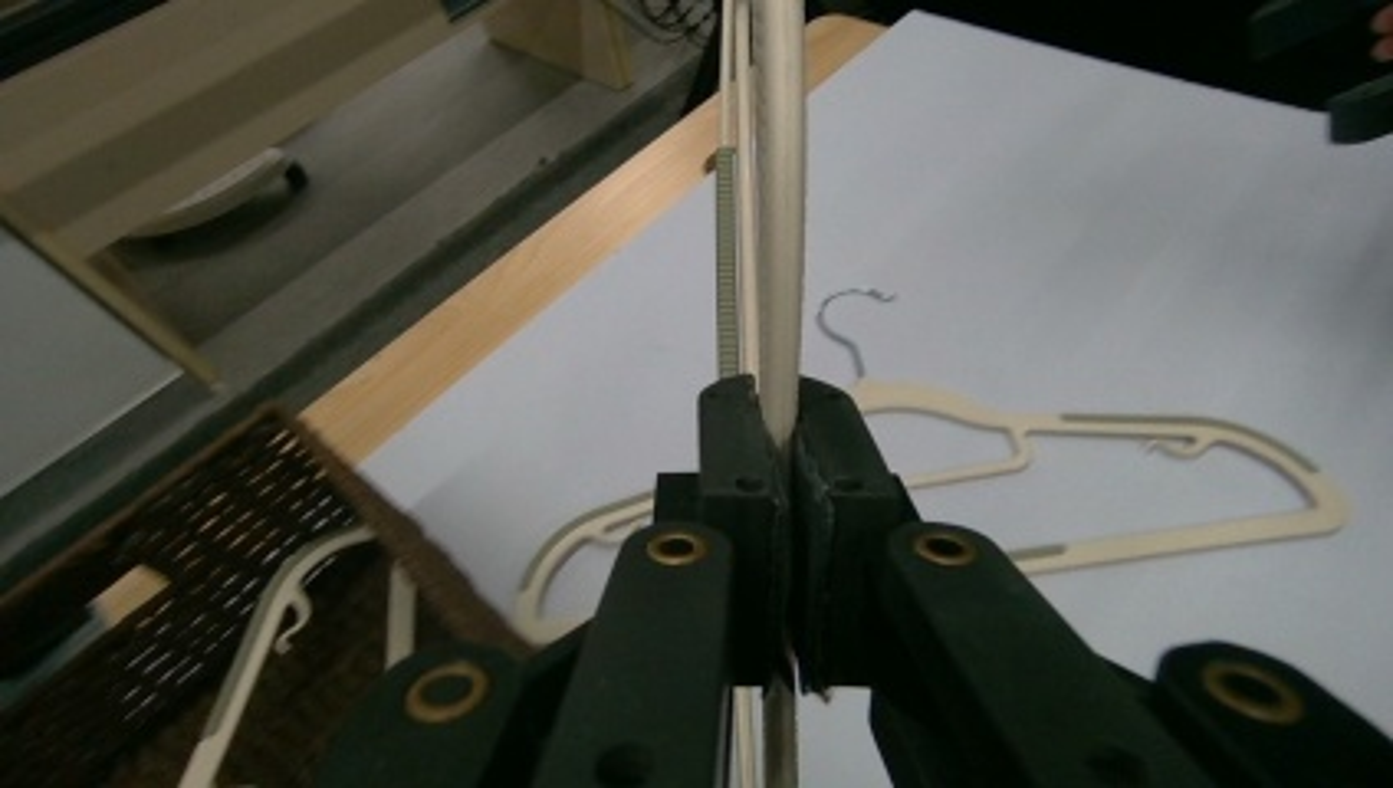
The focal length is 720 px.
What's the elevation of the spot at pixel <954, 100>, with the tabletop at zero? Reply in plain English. Its height is 0.000 meters.
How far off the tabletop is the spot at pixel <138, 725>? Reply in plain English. It's 0.016 meters up.
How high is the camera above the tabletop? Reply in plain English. It's 0.360 meters up.
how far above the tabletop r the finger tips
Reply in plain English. The drop is 0.263 meters.
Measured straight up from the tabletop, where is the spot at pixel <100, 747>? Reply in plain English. It's 0.023 meters up.
